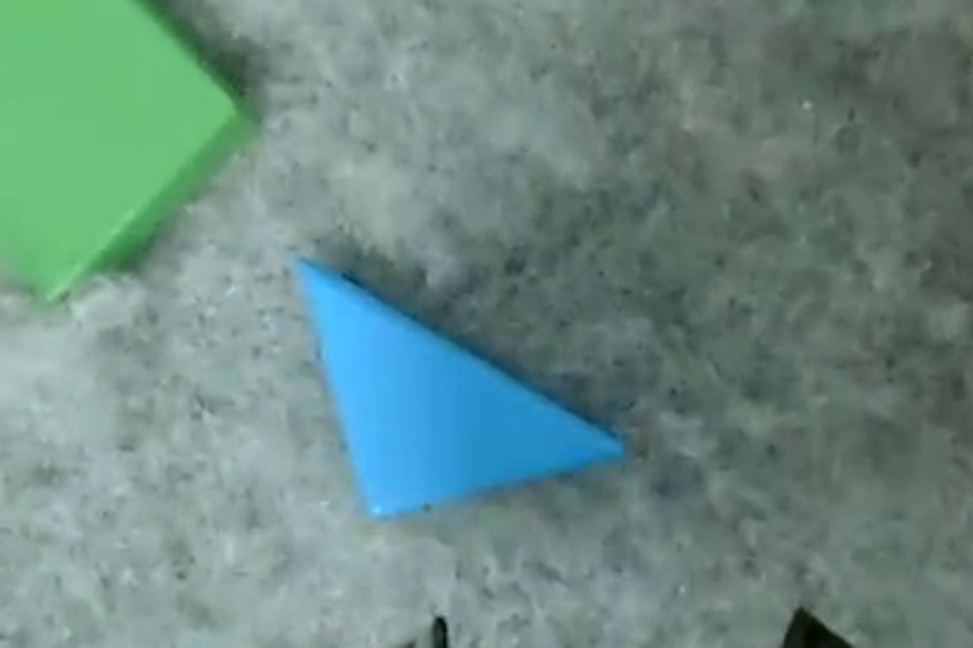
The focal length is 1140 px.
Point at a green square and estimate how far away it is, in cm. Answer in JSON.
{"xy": [49, 94], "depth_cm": 13.6}
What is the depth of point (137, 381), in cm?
15.0
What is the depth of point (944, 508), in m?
0.149
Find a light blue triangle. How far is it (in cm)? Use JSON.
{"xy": [444, 407], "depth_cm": 14.2}
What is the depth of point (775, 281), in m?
0.145
